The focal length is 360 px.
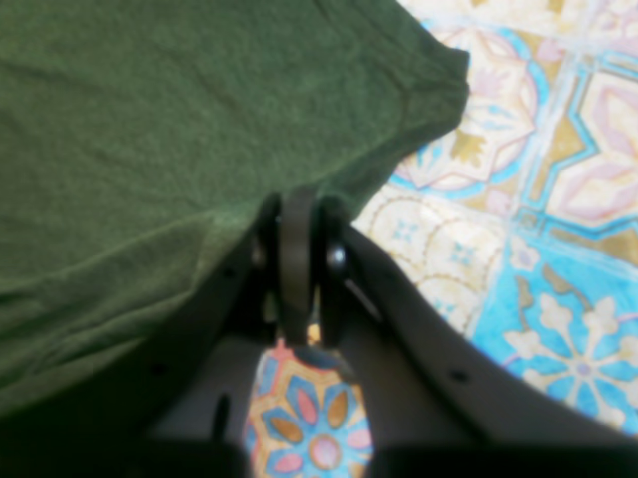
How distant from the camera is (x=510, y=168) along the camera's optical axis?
0.173 metres

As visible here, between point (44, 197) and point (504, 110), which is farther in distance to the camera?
point (44, 197)

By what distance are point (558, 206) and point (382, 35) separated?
0.396 ft

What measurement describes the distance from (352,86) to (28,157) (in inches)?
8.74

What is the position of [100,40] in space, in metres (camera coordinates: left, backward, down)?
(0.143, -0.231, -0.130)

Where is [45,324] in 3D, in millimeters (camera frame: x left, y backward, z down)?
(164, -211, 52)

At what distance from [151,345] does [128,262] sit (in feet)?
0.561

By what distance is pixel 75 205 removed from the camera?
0.752ft

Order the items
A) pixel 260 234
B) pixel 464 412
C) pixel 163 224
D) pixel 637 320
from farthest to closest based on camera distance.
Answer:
pixel 163 224 > pixel 637 320 > pixel 260 234 > pixel 464 412

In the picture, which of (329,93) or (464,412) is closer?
(464,412)

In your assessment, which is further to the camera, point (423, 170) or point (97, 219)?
point (97, 219)

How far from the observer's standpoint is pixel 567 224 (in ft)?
0.547

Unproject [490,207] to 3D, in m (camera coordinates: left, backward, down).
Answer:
(-0.080, -0.174, -0.015)

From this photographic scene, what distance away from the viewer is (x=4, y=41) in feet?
0.813

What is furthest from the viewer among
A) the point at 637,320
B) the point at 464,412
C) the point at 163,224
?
the point at 163,224

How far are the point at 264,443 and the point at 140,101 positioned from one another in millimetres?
213

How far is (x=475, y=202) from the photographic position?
176 millimetres

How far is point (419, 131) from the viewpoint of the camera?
18.4 cm

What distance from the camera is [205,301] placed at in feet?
0.243

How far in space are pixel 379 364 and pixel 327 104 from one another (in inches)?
6.07

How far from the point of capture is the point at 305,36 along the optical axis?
7.89 inches

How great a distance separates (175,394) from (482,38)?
7.94 inches

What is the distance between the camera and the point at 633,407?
0.157m
